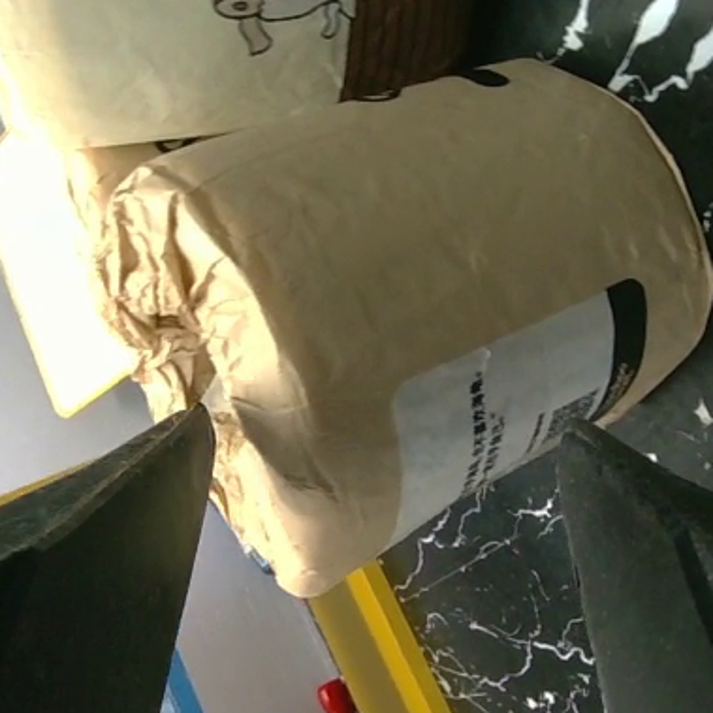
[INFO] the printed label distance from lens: 150 mm
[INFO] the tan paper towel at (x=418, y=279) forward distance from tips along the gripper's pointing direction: 17 mm
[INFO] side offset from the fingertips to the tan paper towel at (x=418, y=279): 7 mm right
